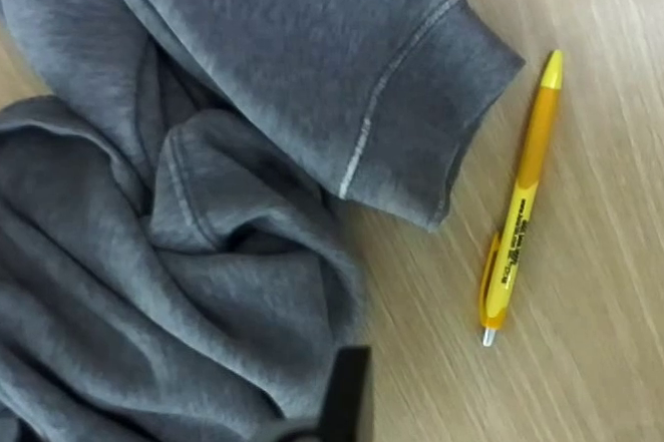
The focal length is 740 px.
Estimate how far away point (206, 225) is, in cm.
28.3
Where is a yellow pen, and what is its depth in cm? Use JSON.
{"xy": [507, 243], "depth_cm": 33.8}
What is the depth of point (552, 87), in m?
0.32
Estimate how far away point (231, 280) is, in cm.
28.8
